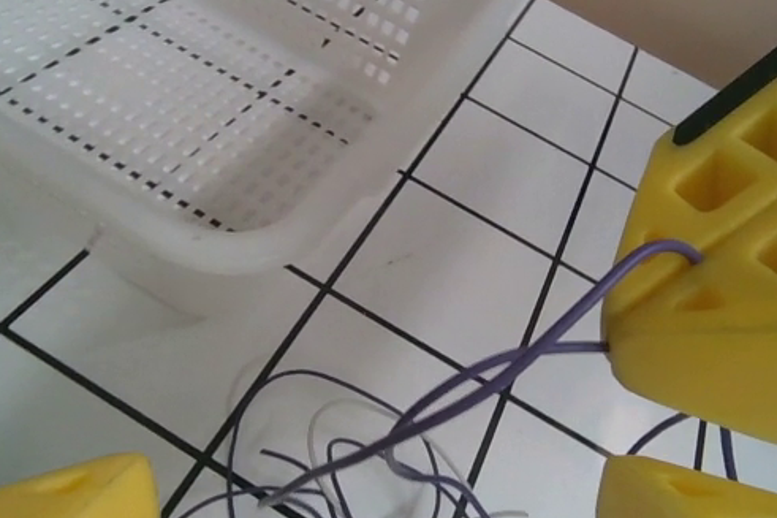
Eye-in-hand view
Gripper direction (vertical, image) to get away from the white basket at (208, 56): down.
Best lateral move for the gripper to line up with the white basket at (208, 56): left.
